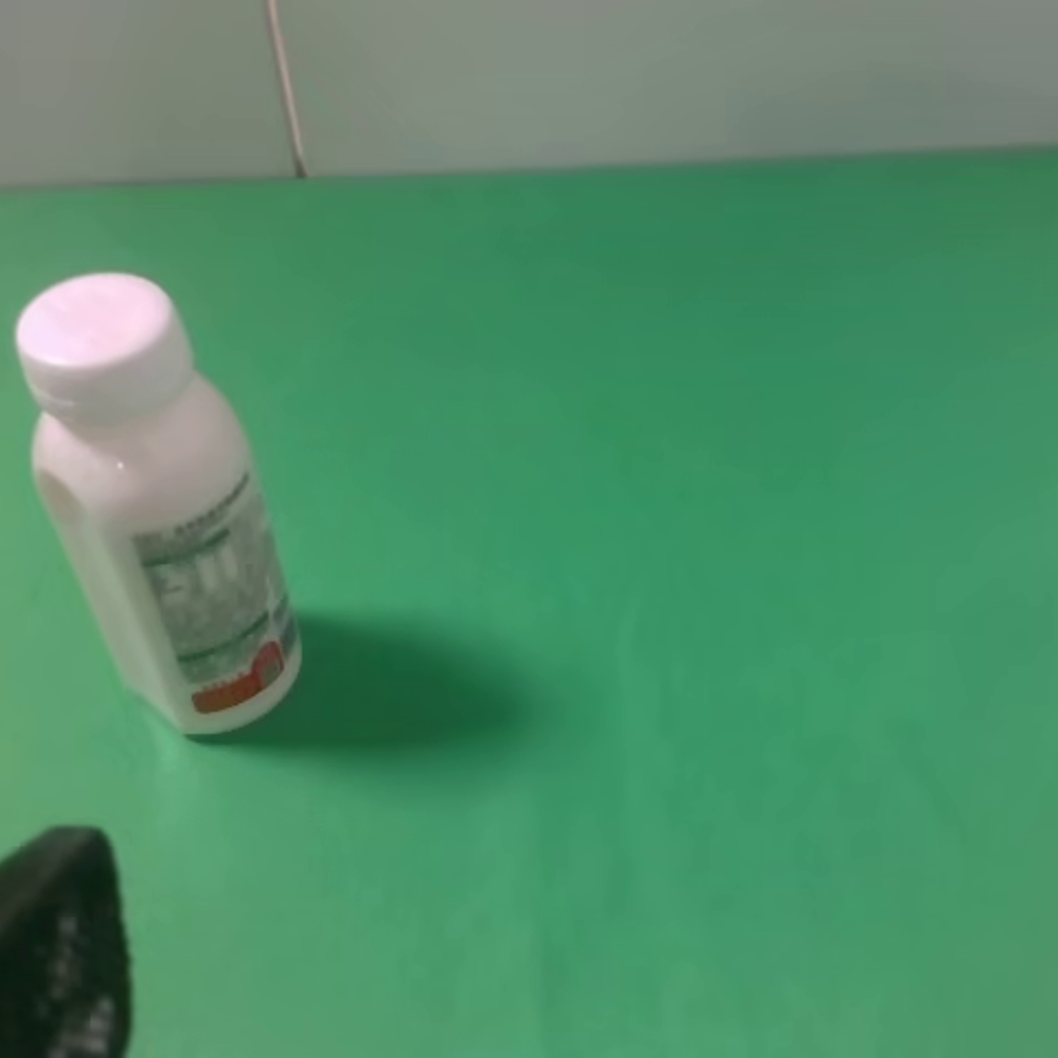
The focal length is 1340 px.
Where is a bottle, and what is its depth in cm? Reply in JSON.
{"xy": [146, 479], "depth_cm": 35.2}
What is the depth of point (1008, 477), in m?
0.510
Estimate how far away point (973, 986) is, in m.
0.367
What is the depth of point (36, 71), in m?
0.604
